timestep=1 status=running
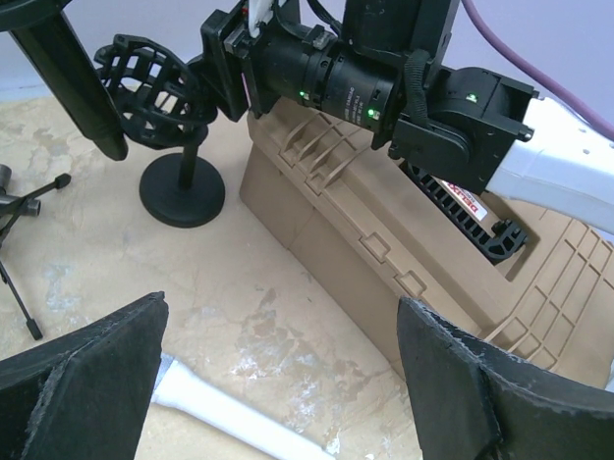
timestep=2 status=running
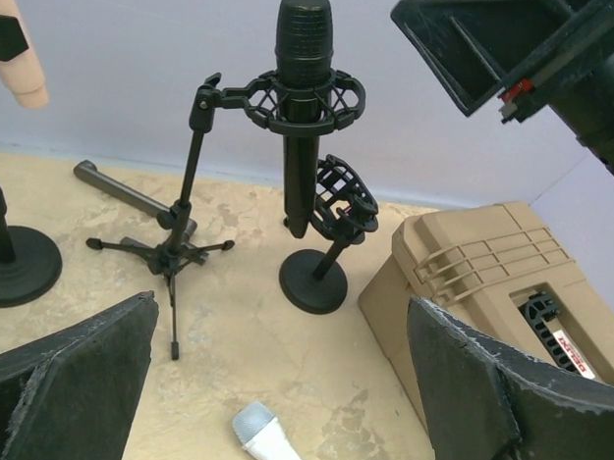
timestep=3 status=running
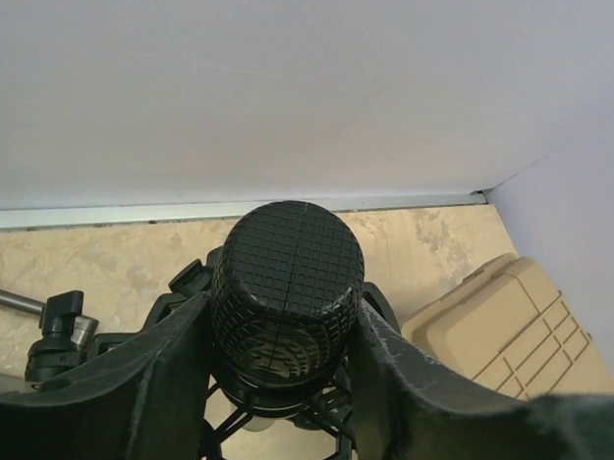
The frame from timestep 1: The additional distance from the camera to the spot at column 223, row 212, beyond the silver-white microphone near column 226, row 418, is 6 in.
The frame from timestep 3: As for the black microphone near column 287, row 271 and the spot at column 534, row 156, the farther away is the spot at column 534, row 156.
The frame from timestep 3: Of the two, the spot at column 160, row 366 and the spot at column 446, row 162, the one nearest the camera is the spot at column 160, row 366.
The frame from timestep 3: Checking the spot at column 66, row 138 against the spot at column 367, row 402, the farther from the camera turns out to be the spot at column 66, row 138.
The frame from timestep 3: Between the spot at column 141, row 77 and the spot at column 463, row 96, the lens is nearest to the spot at column 141, row 77.
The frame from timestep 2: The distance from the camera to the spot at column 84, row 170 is 24 in.
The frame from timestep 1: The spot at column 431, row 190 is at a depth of 17 in.
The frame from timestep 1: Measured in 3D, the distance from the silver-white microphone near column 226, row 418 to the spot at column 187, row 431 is 2 in.
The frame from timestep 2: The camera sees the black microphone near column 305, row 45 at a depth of 12 in.
